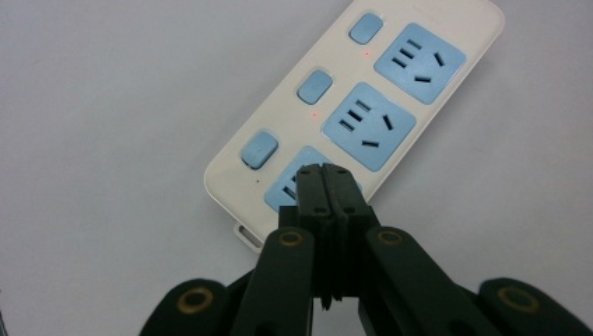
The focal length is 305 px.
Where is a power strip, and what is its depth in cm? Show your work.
Location: (364, 98)
Opposite edges: (299, 62), (404, 154)
Apparent size = √((404 - 299)² + (154 - 62)²) = 140 px
Actual size ≈ 7.0 cm
Depth = focal length · actual size / apparent size = 305 · 7.0 / 140 = 15.2 cm
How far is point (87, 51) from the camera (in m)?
0.21
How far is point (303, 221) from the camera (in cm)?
8.0
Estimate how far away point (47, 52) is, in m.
0.21
